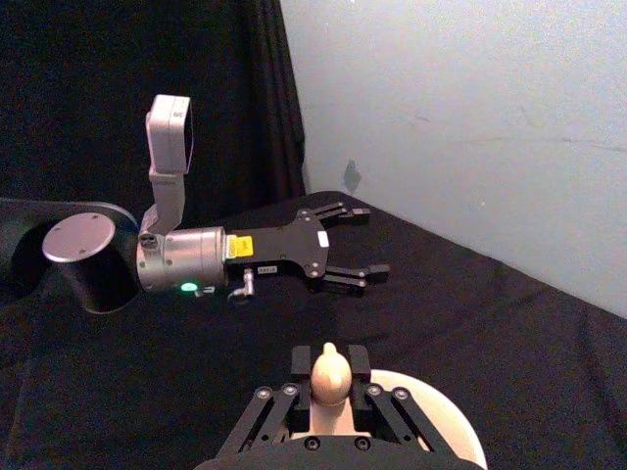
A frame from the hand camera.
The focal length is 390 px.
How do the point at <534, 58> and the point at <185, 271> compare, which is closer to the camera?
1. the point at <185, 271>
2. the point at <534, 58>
1
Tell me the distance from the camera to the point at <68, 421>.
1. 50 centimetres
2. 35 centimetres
2
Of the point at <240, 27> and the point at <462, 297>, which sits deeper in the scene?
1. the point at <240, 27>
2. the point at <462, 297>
1
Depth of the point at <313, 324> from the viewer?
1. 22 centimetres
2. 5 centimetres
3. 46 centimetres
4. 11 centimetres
3
